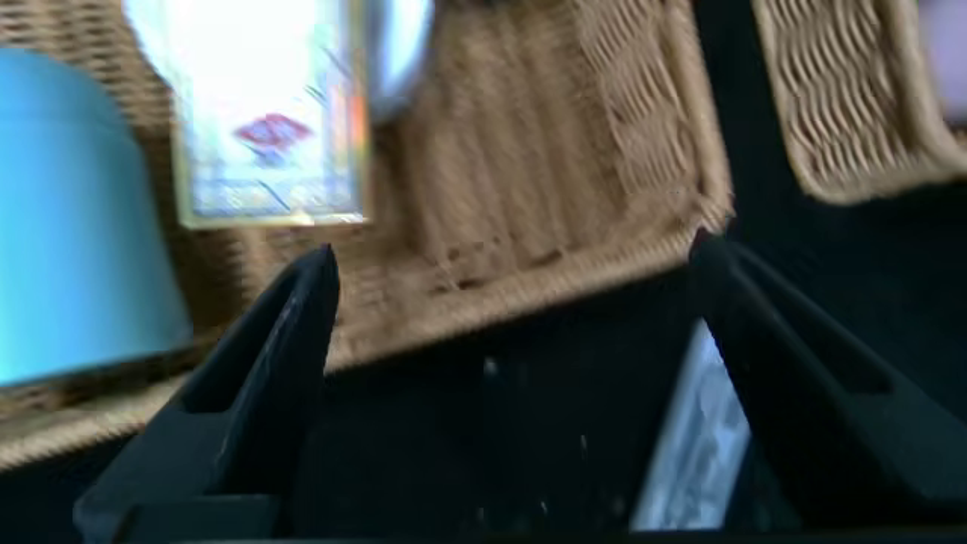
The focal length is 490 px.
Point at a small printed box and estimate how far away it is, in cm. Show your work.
Pixel: (269, 129)
Edge pixels: (175, 114), (367, 109)
Apparent size = √((367 - 175)² + (114 - 109)²) = 192 px
Physical size ≈ 6.0 cm
Distance from the camera = focal length × physical size / apparent size = 490 × 6.0 / 192 = 15.3 cm
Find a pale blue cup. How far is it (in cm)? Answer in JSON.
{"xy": [92, 302], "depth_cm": 14.0}
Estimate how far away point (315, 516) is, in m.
0.211
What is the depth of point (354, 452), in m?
0.214
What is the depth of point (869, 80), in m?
0.195
